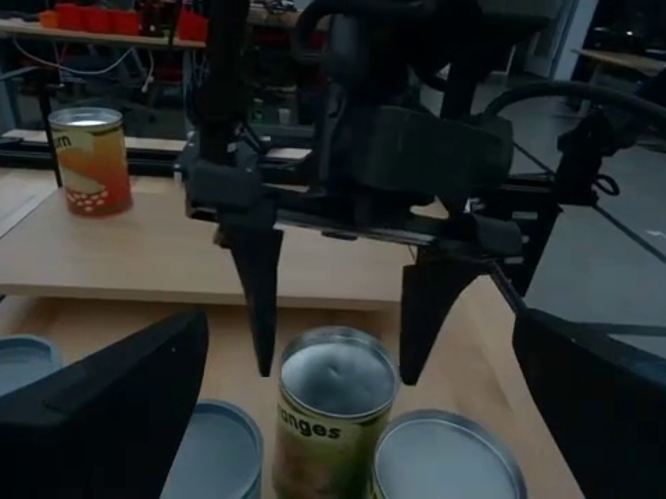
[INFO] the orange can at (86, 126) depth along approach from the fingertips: 0.341 m
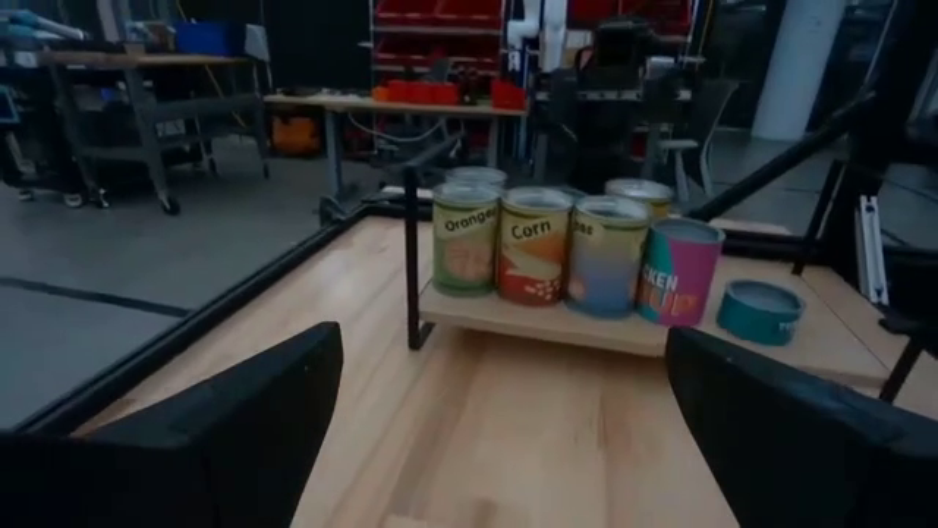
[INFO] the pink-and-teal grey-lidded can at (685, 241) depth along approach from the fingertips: 0.289 m
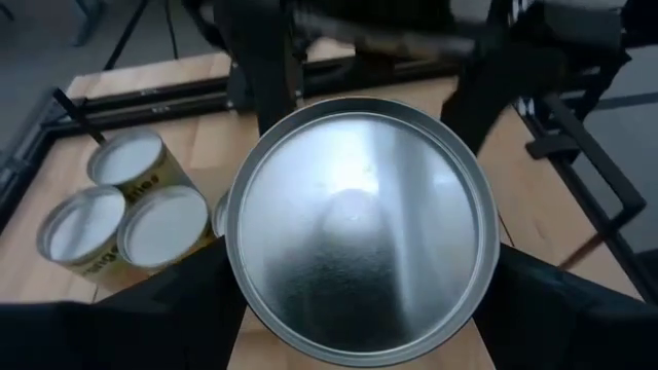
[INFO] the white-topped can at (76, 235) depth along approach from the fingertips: 0.121 m
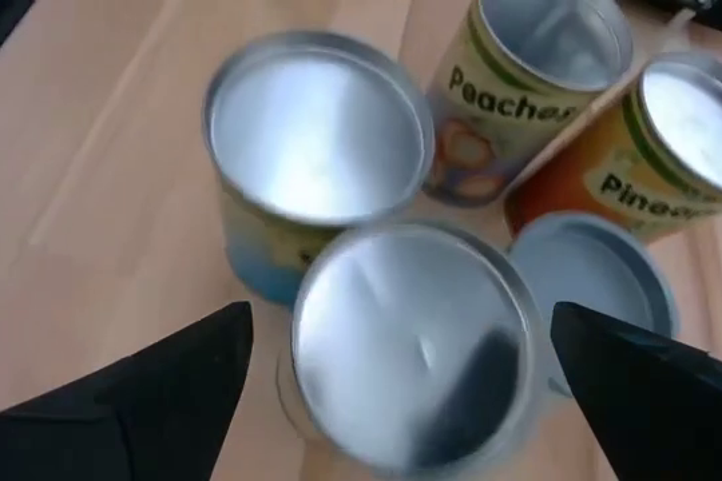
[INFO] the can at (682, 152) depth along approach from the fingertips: 0.062 m
